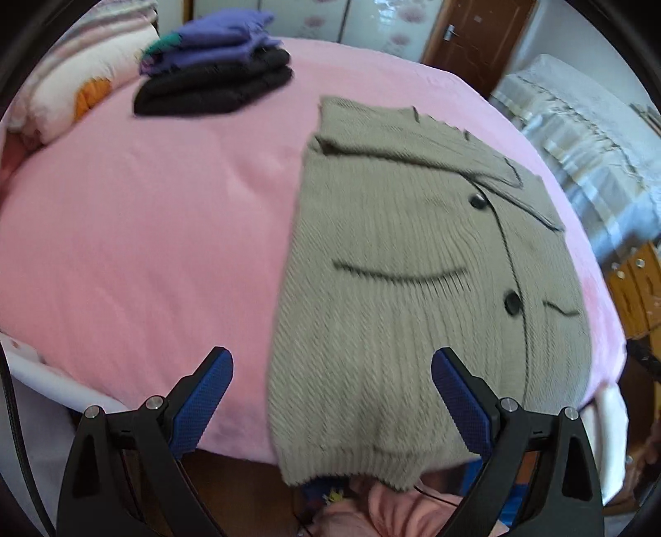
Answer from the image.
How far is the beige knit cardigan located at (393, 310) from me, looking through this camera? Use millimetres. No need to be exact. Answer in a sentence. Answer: The camera sees the beige knit cardigan located at (393, 310) at a depth of 202 millimeters.
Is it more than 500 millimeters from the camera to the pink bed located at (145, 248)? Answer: no
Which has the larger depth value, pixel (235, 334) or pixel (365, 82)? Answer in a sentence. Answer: Measured from the camera, the farther of pixel (235, 334) and pixel (365, 82) is pixel (365, 82).
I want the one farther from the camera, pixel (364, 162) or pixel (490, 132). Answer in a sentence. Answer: Ranking pixel (364, 162) and pixel (490, 132) by depth, the farther comes out as pixel (490, 132).
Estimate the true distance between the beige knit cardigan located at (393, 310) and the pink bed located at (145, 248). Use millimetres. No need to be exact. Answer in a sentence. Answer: The beige knit cardigan located at (393, 310) and the pink bed located at (145, 248) sit about 240 millimeters from each other.
